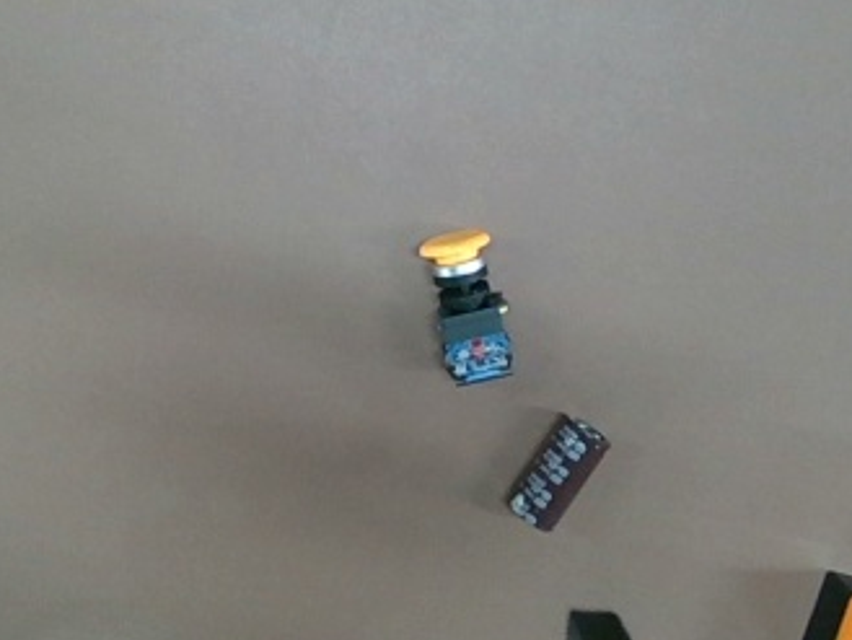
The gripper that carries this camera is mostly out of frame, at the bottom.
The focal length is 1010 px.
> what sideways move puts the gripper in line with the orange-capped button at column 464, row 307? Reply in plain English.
Estimate: 7.8 cm to the right.
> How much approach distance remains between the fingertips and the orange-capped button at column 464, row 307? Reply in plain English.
About 38.3 cm along the axis.
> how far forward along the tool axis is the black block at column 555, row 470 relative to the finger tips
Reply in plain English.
38.4 cm forward.
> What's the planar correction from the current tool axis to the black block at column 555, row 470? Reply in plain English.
Move 13.0 cm to the right and 9.6 cm down.
